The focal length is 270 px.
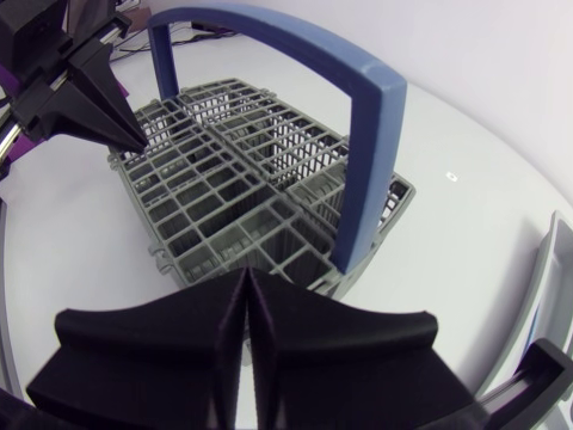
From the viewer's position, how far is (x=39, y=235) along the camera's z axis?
25.7 centimetres

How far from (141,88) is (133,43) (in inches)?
24.12

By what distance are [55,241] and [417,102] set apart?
68.7 cm

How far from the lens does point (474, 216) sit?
0.309 m

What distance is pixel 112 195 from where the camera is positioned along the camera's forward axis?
308 millimetres

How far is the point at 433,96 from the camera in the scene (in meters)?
0.543

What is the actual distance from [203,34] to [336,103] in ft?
2.187

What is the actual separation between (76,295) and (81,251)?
0.194ft

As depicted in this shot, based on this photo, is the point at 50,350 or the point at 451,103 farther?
the point at 451,103

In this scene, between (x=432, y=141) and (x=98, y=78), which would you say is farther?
(x=432, y=141)

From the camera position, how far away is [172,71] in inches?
7.87

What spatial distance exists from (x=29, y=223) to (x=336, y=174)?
42.2 cm

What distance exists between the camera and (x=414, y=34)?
484 millimetres

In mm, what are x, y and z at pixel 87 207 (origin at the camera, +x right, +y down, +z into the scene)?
(-265, -7, 294)

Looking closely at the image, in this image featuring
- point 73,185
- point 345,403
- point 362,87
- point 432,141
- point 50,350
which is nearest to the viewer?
point 345,403

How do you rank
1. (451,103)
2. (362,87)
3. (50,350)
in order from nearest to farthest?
(362,87) → (50,350) → (451,103)

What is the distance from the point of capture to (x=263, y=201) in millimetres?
155

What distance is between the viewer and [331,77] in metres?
0.074

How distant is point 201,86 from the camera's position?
0.211 m

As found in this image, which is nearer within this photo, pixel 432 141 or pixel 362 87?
pixel 362 87

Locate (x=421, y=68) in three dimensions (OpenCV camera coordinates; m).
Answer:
(0.342, -0.343, 0.530)

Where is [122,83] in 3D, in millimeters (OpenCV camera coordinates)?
(-421, -347, 554)

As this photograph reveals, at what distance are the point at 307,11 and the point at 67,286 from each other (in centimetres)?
89.3
